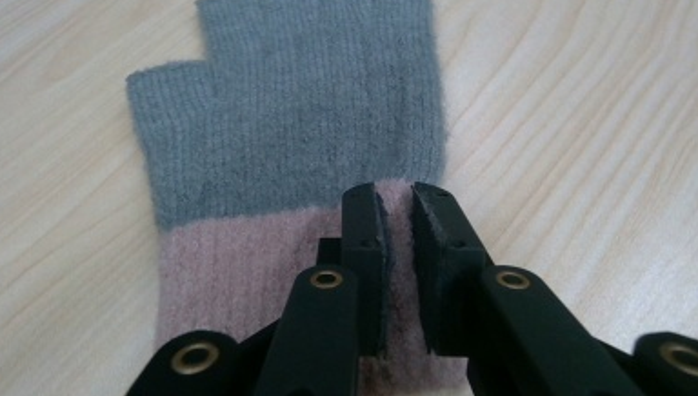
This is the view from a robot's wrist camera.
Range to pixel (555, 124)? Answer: around 13.8 centimeters
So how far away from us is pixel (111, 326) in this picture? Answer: around 11.8 centimeters
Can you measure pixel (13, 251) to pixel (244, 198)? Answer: around 8.2 centimeters
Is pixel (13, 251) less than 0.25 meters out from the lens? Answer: yes
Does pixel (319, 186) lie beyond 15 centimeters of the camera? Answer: no
